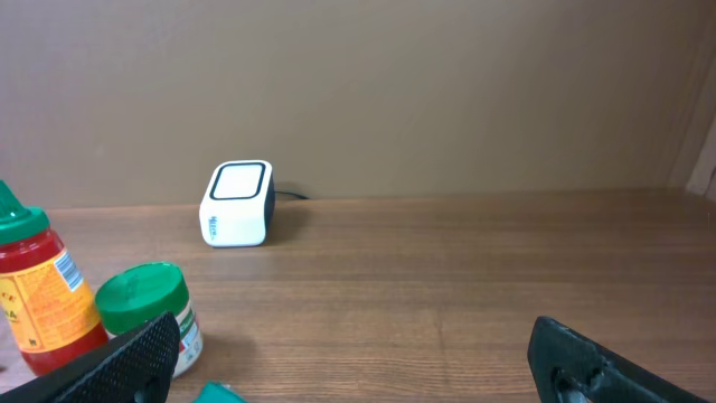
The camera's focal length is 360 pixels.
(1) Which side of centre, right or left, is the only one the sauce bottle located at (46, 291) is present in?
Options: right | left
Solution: left
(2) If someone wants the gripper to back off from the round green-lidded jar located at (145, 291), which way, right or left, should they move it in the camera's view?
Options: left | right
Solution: right
